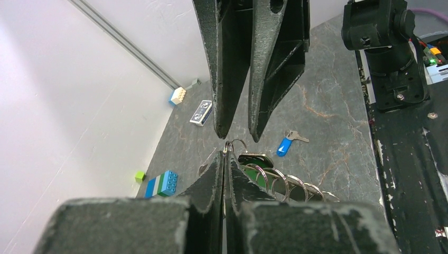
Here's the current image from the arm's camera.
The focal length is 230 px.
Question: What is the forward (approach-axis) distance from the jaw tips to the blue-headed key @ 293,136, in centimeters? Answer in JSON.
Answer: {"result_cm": 20.9}

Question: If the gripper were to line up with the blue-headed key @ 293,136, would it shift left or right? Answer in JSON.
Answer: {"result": "right"}

